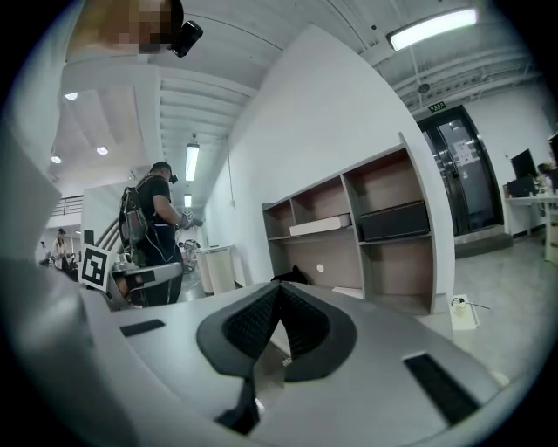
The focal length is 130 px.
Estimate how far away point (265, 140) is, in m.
1.133
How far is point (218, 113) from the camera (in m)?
1.605
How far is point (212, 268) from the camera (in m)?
1.474
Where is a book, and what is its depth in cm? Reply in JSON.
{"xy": [320, 224], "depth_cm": 51.5}
